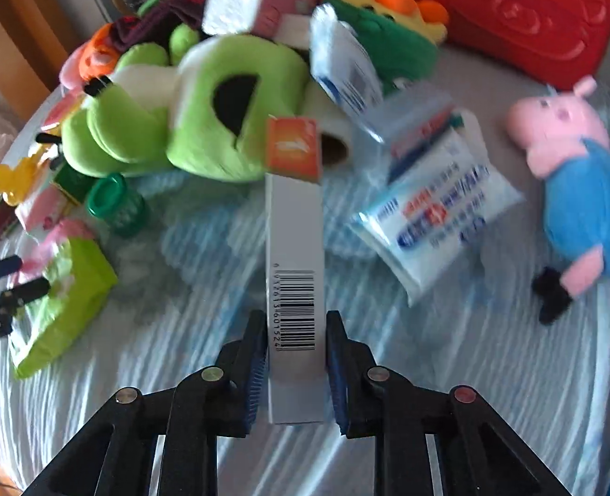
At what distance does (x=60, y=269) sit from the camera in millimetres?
175

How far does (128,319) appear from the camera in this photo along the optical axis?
18.6 cm

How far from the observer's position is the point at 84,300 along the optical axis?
16.9 cm

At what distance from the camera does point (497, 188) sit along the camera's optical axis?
152 millimetres

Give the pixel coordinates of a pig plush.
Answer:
(591,191)

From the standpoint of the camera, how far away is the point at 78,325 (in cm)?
17.3

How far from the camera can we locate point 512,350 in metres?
0.152

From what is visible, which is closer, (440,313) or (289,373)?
(289,373)

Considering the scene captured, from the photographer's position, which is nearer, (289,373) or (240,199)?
(289,373)

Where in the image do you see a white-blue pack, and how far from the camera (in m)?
(437, 215), 0.165 m

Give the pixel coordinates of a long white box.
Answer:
[294, 252]

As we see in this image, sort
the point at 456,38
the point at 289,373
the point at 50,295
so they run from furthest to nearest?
the point at 456,38 → the point at 50,295 → the point at 289,373

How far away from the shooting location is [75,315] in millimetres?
167

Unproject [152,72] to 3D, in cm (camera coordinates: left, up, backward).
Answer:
(11.9, 13.9, -17.3)

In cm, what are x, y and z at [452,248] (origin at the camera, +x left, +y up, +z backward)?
(-8.9, -0.1, -15.8)

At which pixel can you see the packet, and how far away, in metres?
(68, 289), 0.167 metres

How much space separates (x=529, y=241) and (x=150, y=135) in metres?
0.295

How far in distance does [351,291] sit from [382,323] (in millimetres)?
29

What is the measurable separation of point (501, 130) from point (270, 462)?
34.2 centimetres

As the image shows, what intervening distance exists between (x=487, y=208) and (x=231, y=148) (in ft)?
0.531

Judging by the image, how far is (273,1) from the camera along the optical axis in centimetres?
16.6
